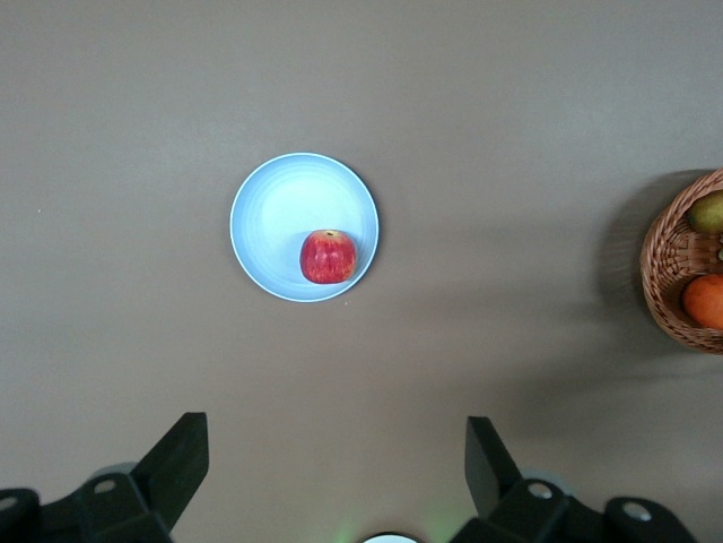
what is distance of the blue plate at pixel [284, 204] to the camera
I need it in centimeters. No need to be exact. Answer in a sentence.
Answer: Relative to the camera, the blue plate at pixel [284, 204] sits at a depth of 60 cm.
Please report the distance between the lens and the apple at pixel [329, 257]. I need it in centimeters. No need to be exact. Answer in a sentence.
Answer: Seen from the camera, the apple at pixel [329, 257] lies at a depth of 55 cm.
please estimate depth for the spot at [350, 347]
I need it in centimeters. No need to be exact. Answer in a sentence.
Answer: Looking through the camera, the spot at [350, 347] is about 64 cm away.
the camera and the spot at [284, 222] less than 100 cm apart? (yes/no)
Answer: yes
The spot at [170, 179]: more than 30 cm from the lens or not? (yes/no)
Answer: yes
